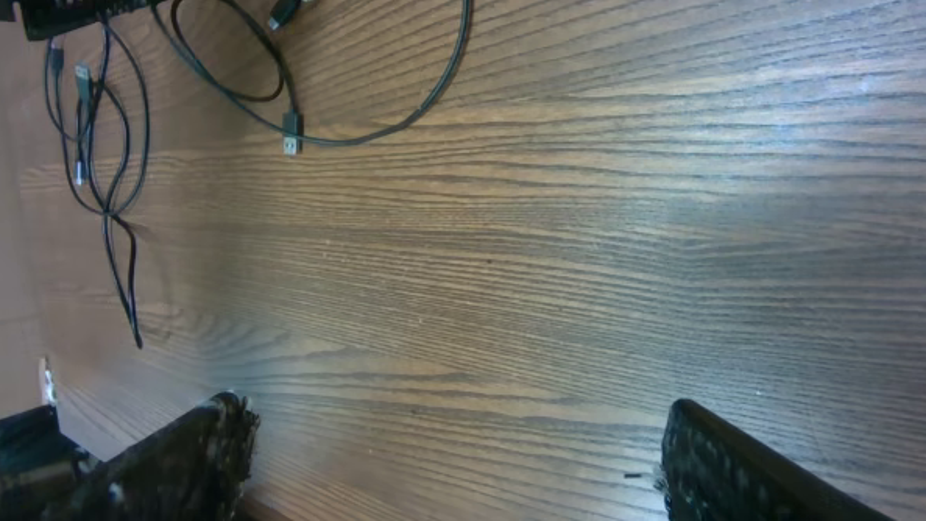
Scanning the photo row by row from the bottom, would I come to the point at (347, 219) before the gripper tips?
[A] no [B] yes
[A]
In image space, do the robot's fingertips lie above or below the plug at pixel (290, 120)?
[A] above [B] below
[B]
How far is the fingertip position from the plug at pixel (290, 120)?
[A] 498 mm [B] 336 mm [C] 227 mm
[B]
